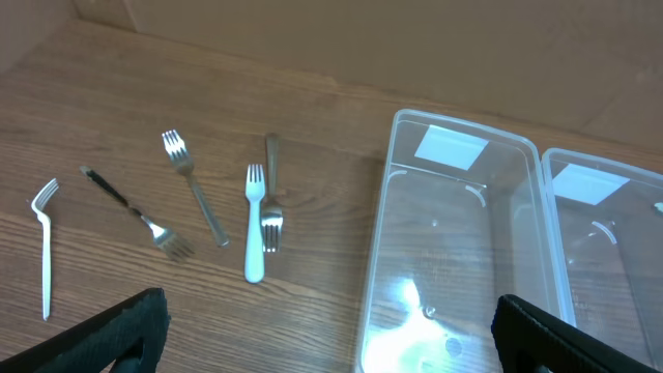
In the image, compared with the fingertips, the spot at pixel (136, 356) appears lower.
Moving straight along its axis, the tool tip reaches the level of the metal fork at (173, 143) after 369 mm.
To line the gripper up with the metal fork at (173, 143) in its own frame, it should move 219 mm to the left and 76 mm down.
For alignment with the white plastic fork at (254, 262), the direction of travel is left.
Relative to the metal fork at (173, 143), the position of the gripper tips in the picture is lower.
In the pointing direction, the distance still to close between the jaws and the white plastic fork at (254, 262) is 242 mm.
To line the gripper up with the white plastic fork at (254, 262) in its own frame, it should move 91 mm to the left and 178 mm down.
